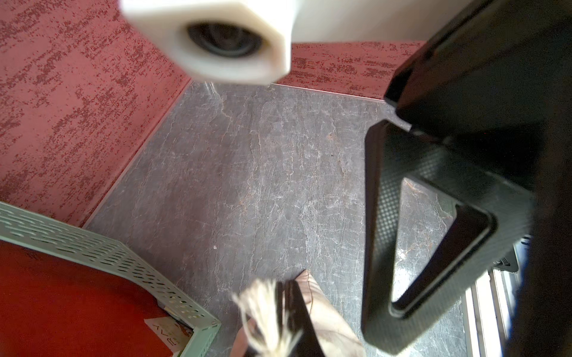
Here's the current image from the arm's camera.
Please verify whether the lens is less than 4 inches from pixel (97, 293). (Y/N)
N

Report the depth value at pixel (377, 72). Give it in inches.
21.6 inches

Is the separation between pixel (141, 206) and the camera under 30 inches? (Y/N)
Y

